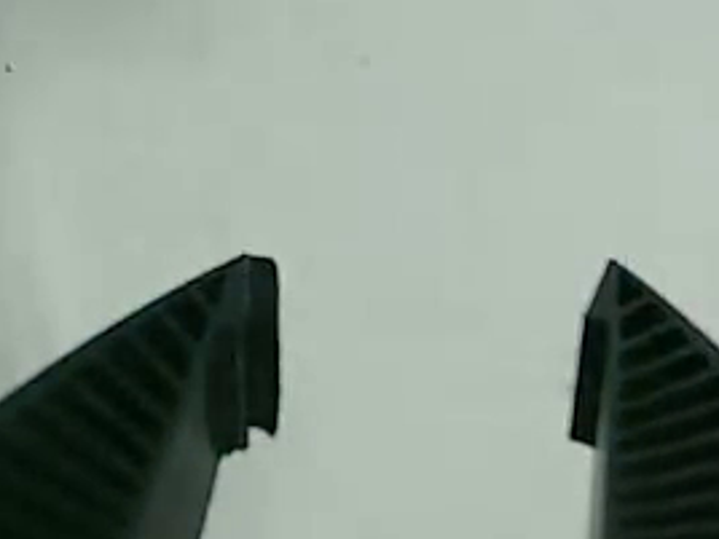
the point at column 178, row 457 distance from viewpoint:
107 millimetres
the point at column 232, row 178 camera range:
203 millimetres
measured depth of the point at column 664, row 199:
212 millimetres
